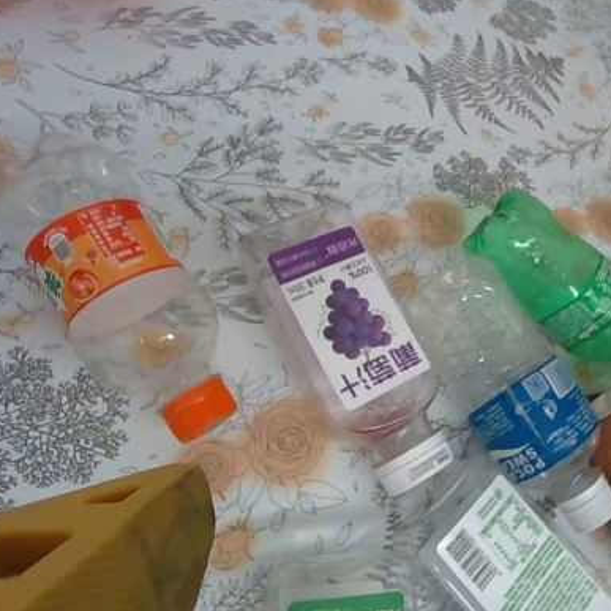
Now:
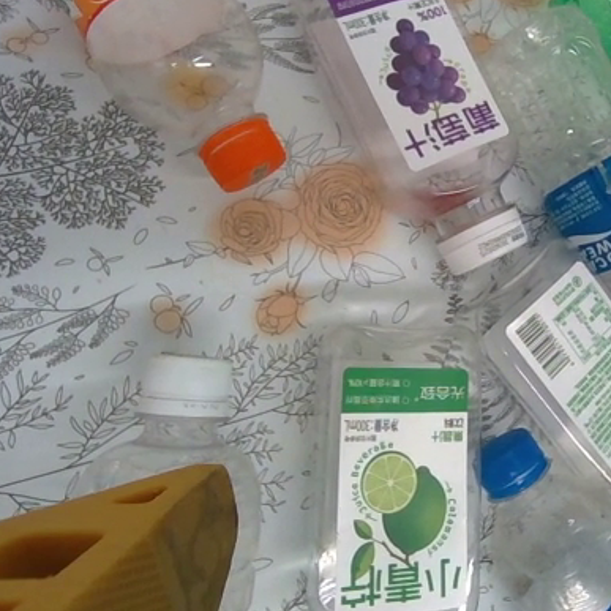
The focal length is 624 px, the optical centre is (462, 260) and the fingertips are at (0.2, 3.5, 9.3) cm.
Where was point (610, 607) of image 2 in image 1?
out of view
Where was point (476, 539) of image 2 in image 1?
out of view
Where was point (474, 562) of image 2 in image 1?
out of view
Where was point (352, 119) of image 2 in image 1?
[296, 363]
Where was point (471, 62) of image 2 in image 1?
[395, 309]
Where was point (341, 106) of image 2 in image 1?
[287, 350]
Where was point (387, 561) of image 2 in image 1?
out of view
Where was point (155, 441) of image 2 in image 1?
out of view
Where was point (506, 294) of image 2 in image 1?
[437, 511]
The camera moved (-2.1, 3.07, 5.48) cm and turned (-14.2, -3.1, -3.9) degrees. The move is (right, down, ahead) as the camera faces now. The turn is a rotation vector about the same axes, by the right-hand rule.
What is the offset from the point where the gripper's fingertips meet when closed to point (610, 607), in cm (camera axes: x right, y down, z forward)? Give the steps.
In image 1: out of view, so can't triangulate
Depth: about 25.4 cm
Right of the camera: about 6.1 cm
Down from the camera: about 14.3 cm
From the fingertips = (right, down, depth) - fingertips = (6.1, 14.3, 25.4) - (0.2, 3.5, 9.3) = (5.9, 10.8, 16.1) cm
Between the fingers? no
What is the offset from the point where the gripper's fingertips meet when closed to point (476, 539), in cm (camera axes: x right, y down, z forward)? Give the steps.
In image 1: out of view, so can't triangulate
Depth: about 25.2 cm
Right of the camera = (x - centre x) * depth / focal length = (476 - 462) * 25.2 / 624 = 0.6 cm
Down from the camera = (y - centre y) * depth / focal length = (539 - 260) * 25.2 / 624 = 11.3 cm
From the fingertips = (right, down, depth) - fingertips = (0.6, 11.3, 25.2) - (0.2, 3.5, 9.3) = (0.4, 7.8, 15.9) cm
Between the fingers? no
